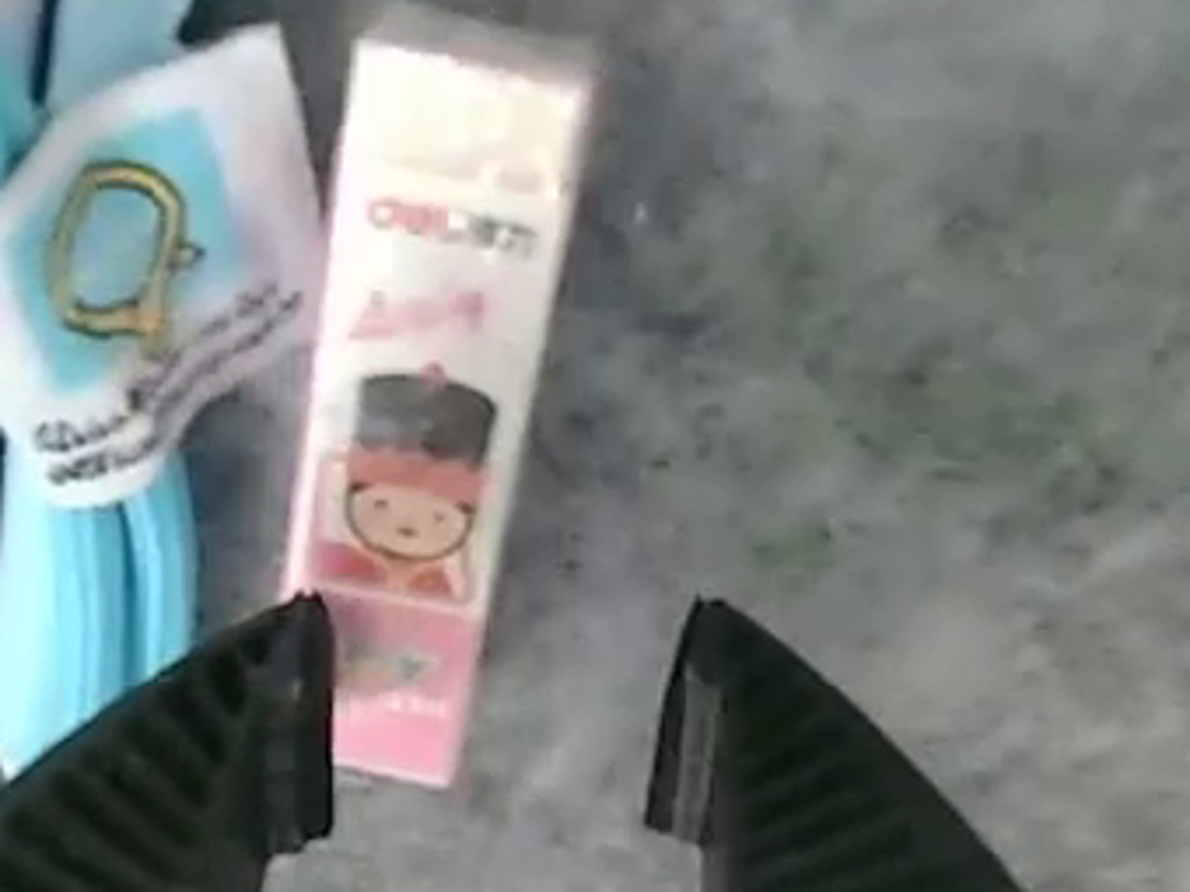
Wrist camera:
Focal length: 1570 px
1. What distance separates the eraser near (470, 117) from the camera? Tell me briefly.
The distance between the lens and the eraser near (470, 117) is 11.3 centimetres.
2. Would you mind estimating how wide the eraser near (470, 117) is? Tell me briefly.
The eraser near (470, 117) is approximately 1.7 centimetres in width.
